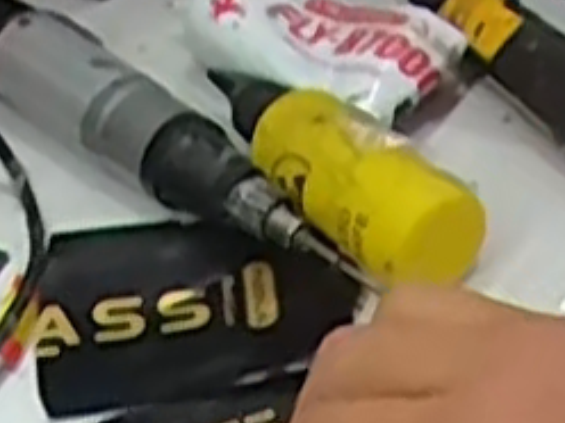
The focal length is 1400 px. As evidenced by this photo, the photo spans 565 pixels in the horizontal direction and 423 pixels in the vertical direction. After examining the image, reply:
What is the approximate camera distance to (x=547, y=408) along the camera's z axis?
25.9 cm

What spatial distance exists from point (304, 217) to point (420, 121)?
0.081 metres

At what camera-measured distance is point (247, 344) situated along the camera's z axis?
0.404 metres

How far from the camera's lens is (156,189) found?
1.475 feet

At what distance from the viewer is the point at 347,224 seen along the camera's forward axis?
16.06 inches

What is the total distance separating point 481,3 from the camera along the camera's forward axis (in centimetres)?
49.8

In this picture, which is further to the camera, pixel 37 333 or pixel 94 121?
pixel 94 121

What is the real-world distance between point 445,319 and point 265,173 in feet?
0.450

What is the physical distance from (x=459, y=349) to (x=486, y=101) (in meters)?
0.212

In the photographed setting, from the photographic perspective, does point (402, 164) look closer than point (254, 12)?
Yes

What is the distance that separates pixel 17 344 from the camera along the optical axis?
16.24 inches

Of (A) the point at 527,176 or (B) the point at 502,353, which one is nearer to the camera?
(B) the point at 502,353

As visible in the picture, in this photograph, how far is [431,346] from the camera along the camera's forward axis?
0.300 metres

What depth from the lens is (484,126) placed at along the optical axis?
0.483 metres

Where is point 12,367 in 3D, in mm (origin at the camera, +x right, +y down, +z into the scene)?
(-76, 44, 408)

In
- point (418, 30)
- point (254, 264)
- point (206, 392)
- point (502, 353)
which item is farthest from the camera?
point (418, 30)

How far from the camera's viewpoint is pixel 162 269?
0.437 meters

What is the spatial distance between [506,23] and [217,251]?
13.5 centimetres

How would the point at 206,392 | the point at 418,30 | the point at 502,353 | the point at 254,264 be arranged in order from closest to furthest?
1. the point at 502,353
2. the point at 206,392
3. the point at 254,264
4. the point at 418,30

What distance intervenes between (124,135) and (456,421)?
0.224m

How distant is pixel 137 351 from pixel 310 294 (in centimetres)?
5.2

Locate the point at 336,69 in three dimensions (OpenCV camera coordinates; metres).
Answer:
(0.018, -0.049, 0.477)

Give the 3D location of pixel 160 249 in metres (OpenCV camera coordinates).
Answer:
(-0.038, 0.012, 0.445)
